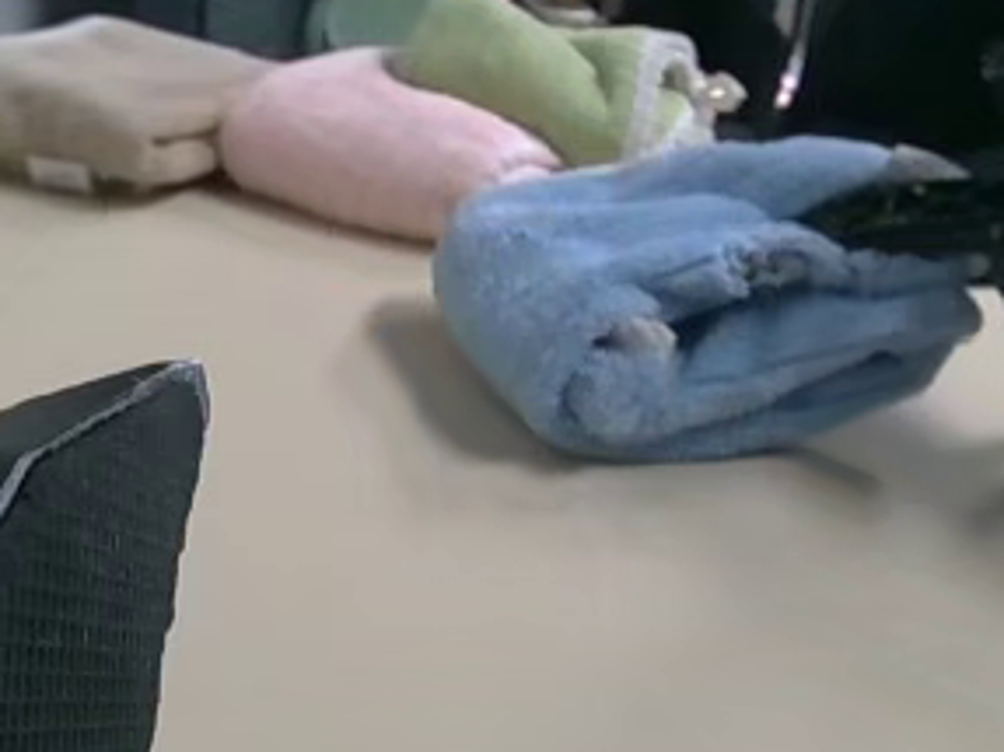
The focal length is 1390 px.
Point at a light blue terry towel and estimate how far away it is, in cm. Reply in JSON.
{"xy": [652, 309], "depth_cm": 37.8}
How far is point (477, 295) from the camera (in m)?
0.403
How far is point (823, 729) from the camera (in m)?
0.265
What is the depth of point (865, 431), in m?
0.414
